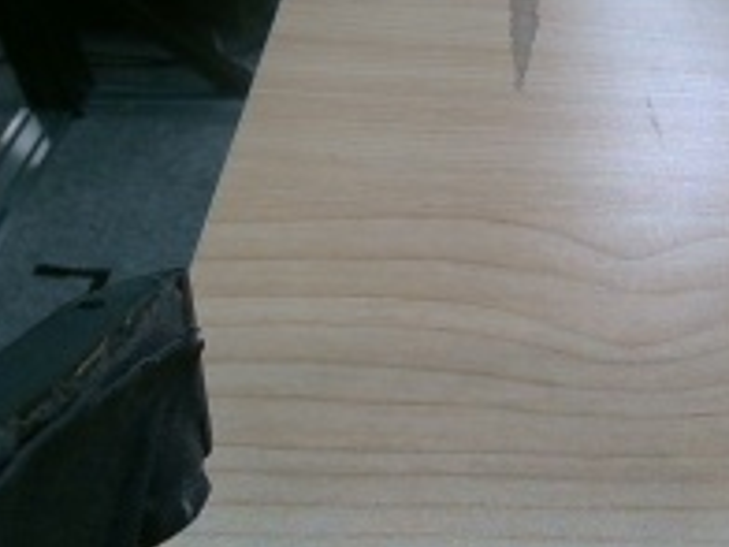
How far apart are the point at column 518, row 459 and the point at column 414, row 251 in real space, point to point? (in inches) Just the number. 2.1
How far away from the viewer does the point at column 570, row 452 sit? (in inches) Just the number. 5.1
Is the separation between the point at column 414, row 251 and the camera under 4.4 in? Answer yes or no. no
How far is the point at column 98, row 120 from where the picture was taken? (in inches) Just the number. 54.0
